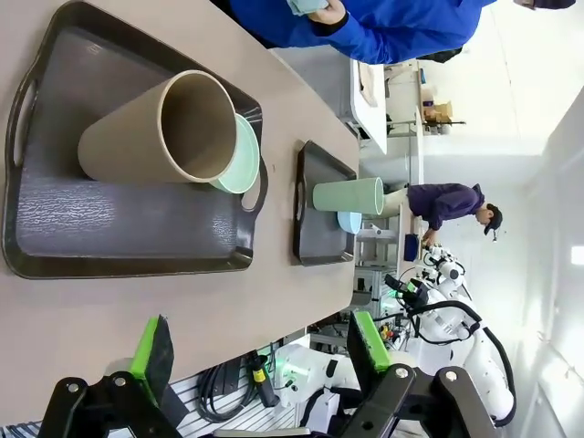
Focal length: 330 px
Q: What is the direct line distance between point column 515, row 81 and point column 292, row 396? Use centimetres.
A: Approximately 468.9 cm.
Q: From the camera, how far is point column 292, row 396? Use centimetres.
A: That's 96.8 cm.
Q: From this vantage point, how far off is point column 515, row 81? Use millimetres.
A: 3427 mm from the camera.
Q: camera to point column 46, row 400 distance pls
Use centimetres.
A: Estimated at 25.2 cm.
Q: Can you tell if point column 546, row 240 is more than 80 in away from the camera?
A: yes
